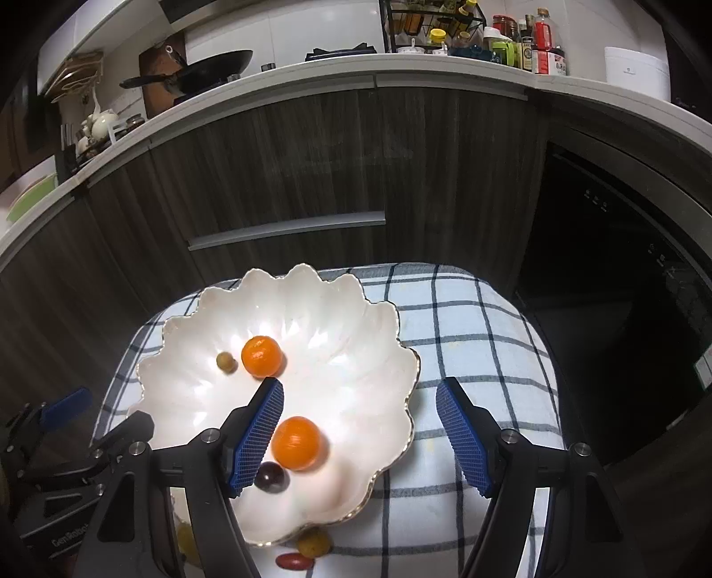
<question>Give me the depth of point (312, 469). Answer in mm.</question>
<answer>It's roughly 206 mm from the lens.</answer>
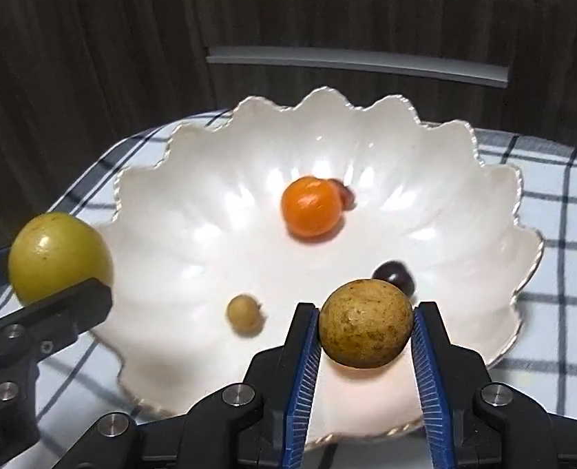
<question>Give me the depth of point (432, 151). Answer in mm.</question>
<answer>It's roughly 305 mm from the lens.</answer>
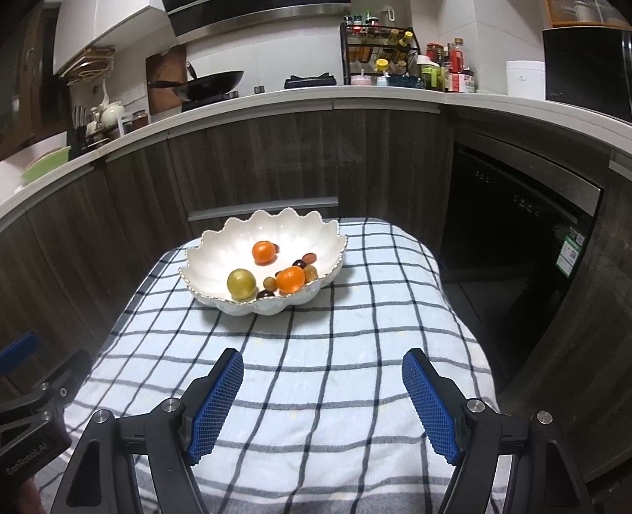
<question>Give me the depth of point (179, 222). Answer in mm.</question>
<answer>It's roughly 974 mm from the lens.</answer>
